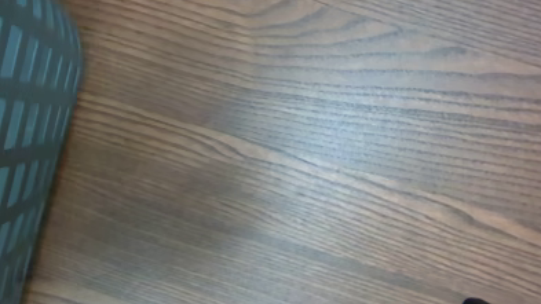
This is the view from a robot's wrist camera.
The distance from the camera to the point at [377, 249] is 0.384 m.
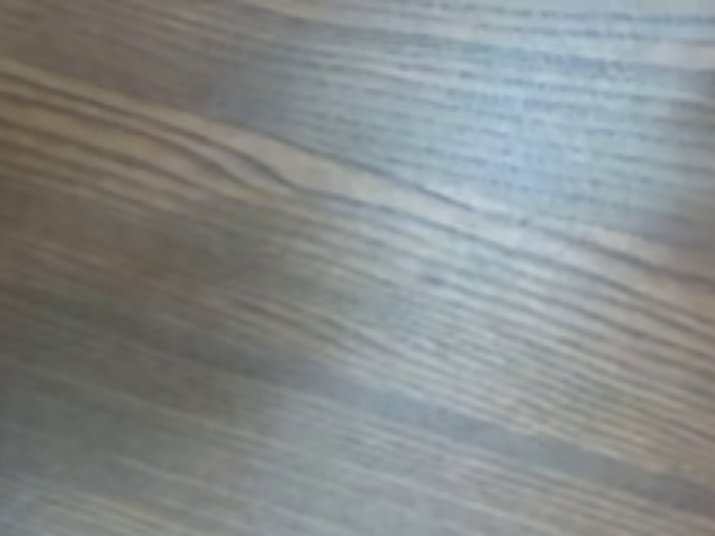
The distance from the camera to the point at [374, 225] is 0.375 m.
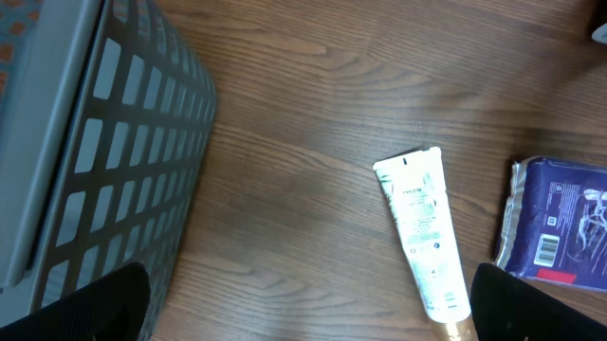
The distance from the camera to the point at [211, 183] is 0.382 m.
